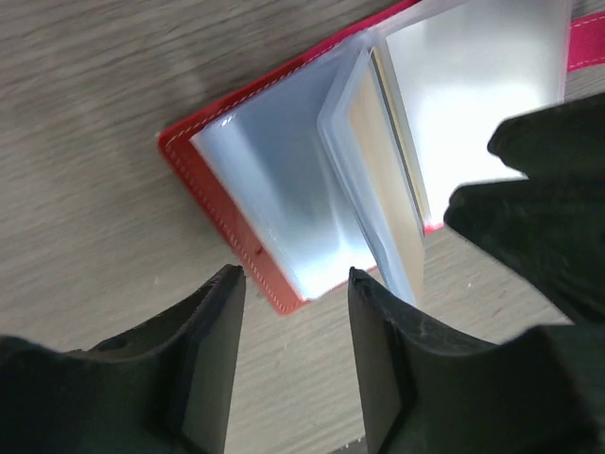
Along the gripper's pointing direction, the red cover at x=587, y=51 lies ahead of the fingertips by eight centimetres.
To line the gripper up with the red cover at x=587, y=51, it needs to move thirteen centimetres right.
